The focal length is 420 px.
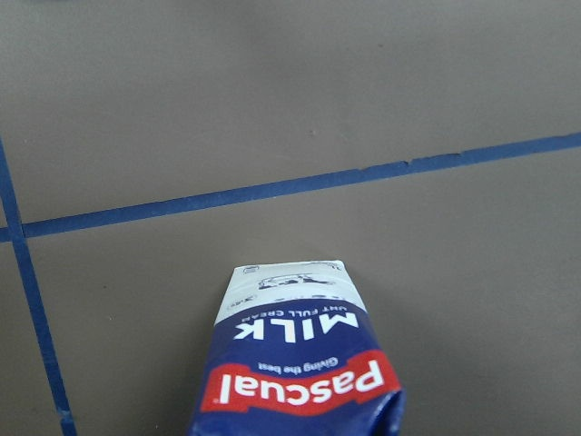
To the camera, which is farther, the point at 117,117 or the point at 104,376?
the point at 104,376

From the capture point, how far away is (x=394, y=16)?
0.273 m

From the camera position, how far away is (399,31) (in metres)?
0.274

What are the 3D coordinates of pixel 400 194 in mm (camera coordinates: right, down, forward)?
(75, -18, 288)

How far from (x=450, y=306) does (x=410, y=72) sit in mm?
164

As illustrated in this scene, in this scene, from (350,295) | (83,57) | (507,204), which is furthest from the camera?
(507,204)

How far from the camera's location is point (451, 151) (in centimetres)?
28.5

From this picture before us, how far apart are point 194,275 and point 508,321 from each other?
0.225m

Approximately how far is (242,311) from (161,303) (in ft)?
0.393

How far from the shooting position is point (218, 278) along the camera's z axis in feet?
0.957

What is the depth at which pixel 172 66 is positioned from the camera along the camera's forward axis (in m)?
0.272

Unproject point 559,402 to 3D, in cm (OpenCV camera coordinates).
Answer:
(20.0, 13.5, 31.2)

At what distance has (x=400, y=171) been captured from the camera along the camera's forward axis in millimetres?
286

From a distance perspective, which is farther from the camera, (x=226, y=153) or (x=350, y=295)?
(x=226, y=153)

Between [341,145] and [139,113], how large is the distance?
0.135 m

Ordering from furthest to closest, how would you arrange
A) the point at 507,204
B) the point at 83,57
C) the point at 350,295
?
1. the point at 507,204
2. the point at 83,57
3. the point at 350,295

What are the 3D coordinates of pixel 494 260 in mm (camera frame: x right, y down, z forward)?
(143, 28, 296)

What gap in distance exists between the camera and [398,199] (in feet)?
0.945

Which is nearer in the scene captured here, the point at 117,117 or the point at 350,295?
the point at 350,295

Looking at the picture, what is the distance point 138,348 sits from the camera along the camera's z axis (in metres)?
0.297

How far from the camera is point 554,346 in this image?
1.003ft

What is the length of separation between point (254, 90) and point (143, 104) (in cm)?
7.3

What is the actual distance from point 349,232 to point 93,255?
17.5 centimetres
